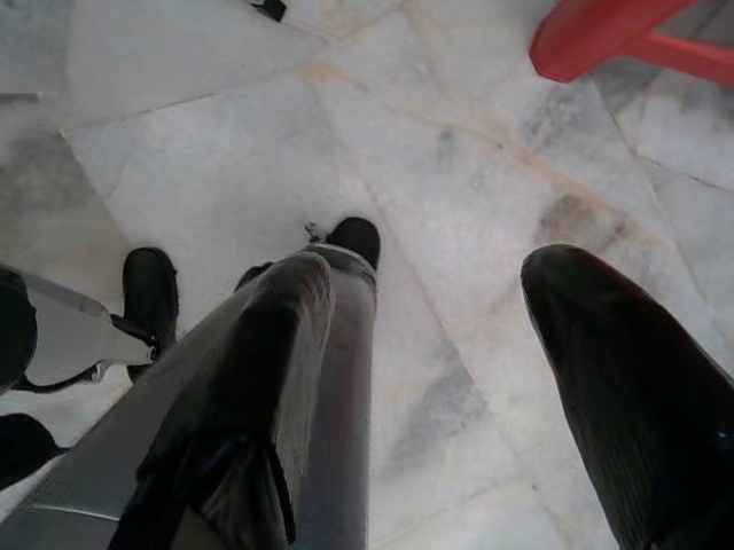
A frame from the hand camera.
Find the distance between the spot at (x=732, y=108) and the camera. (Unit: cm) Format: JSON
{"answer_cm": 59.0}
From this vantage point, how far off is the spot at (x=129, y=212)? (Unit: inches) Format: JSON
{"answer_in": 25.0}
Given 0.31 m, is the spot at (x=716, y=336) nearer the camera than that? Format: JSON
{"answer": false}
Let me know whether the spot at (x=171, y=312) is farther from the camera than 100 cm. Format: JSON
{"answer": false}
